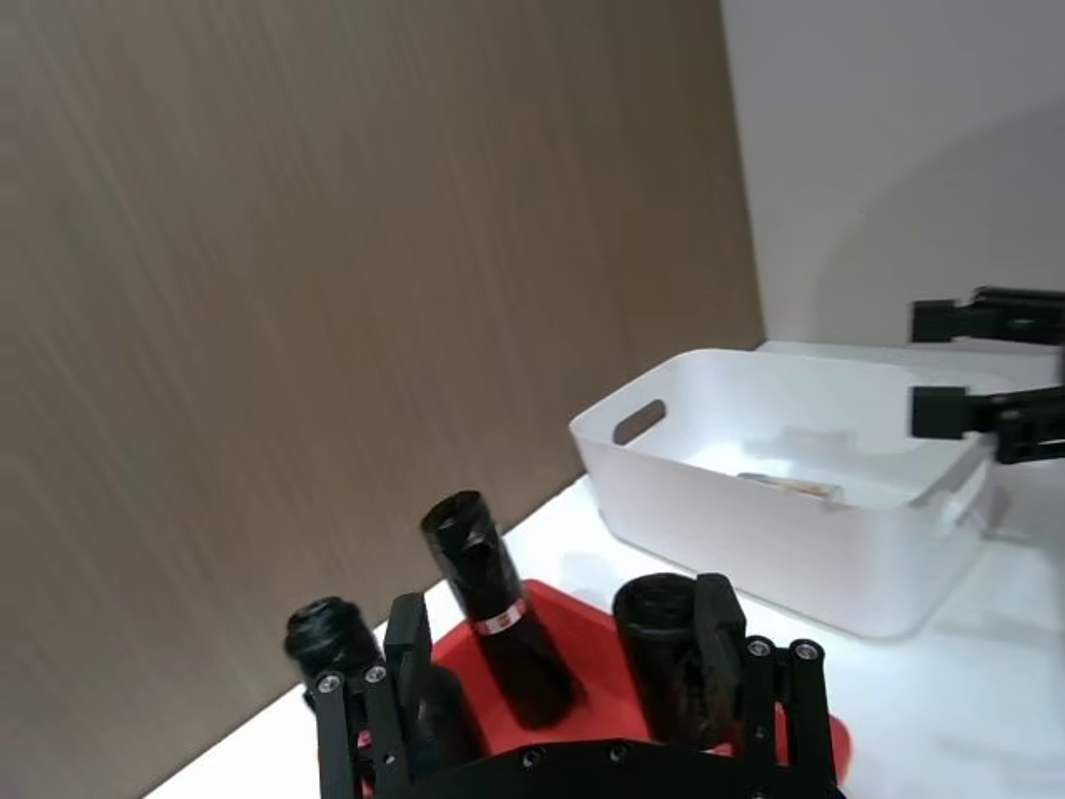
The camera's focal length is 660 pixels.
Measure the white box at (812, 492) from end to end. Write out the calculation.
Actual span ≈ 30.2 cm
Opposite edges: (588, 470), (990, 511)
Span in pixels = √((990 − 588)² + (511 − 470)²) = 404 px
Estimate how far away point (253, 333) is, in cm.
48.4
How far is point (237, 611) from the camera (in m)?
0.498
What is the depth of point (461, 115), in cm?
57.5
